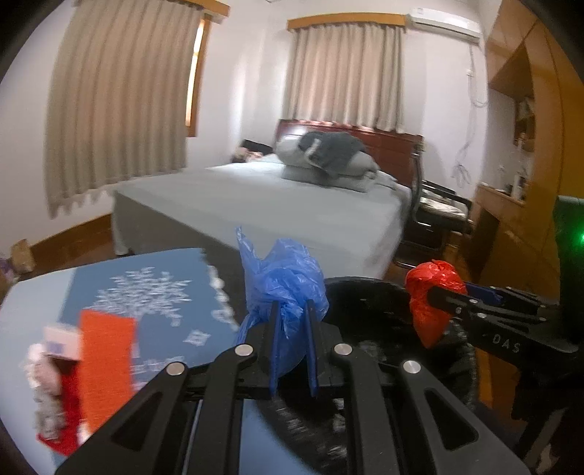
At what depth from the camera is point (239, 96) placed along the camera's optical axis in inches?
95.82

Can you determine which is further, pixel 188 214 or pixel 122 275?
pixel 188 214

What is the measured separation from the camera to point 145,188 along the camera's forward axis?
113.9 centimetres

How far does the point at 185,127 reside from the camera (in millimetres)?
1915

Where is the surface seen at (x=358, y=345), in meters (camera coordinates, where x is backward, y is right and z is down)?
(-0.402, 0.132, 0.191)

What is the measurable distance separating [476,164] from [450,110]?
2.045 ft

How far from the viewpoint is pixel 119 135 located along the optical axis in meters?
1.338

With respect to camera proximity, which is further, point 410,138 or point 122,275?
point 410,138

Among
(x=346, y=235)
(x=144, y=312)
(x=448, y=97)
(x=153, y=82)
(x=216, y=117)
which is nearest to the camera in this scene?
(x=144, y=312)

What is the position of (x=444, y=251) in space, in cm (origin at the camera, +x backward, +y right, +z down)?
(-174.3, 142.4, 1.8)

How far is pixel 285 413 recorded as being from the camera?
17.7 cm

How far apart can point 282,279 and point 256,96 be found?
11.032 ft

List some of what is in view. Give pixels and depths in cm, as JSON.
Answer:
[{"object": "crumpled blue bag", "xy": [283, 278], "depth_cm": 13.0}]

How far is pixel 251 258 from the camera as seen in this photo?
160mm

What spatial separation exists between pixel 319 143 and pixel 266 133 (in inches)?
67.15

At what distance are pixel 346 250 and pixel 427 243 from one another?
1590mm

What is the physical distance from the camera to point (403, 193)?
5.661ft

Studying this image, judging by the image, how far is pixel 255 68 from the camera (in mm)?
2406
